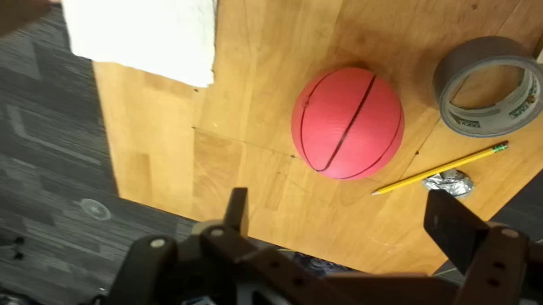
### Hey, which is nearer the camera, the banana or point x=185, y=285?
I can't see the banana here.

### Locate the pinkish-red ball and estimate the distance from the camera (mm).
x=347, y=123, 316 mm

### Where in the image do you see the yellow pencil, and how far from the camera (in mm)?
x=437, y=171, 432 mm

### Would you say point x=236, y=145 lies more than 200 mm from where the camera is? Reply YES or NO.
YES

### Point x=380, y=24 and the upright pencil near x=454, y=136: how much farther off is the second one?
There isn't an upright pencil in this view.

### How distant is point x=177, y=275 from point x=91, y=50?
411 mm

